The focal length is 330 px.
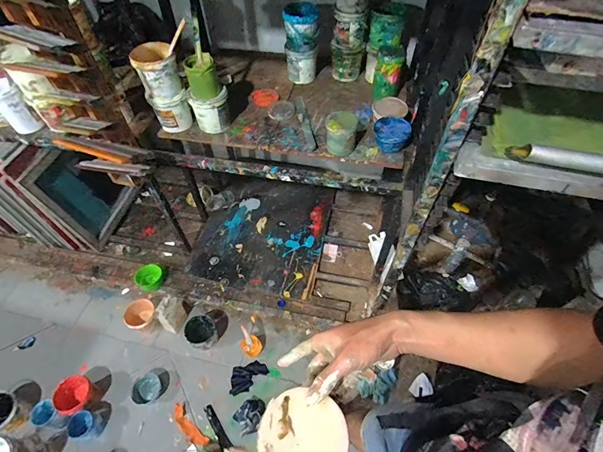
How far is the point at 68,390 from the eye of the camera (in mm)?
1260

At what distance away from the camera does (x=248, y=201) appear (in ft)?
5.864

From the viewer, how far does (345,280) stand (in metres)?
1.536

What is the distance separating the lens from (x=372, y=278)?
148.9 cm

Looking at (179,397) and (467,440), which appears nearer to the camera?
(467,440)

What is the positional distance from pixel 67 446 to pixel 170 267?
743mm

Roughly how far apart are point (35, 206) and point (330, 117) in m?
1.286

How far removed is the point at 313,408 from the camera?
368 millimetres

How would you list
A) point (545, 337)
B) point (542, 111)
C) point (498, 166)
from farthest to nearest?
point (542, 111), point (498, 166), point (545, 337)

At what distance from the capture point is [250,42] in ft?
4.815

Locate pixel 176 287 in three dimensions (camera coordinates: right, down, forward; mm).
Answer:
(-570, 282, 1515)

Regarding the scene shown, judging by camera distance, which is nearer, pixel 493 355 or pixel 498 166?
pixel 493 355

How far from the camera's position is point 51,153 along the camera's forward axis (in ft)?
4.701

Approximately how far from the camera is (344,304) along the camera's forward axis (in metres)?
1.458

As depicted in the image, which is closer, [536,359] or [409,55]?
[536,359]

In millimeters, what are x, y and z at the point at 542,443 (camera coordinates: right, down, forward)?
(209, 189, 288)

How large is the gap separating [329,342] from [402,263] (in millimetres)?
530

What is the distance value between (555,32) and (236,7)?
1.282 meters

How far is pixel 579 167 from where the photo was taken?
0.509 metres

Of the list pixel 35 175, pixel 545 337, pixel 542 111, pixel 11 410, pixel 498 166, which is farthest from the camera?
pixel 35 175

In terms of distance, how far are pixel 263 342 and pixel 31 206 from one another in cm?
114.1

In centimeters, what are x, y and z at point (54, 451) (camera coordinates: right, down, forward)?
(-87.0, 79.4, 116.9)

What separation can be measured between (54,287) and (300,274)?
123.4 cm
